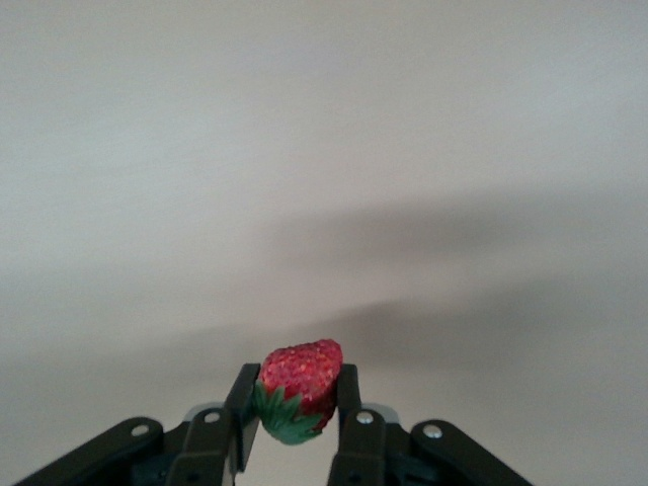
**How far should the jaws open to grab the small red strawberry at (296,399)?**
About 0.027 m.

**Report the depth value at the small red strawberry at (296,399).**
0.126 m, roughly.

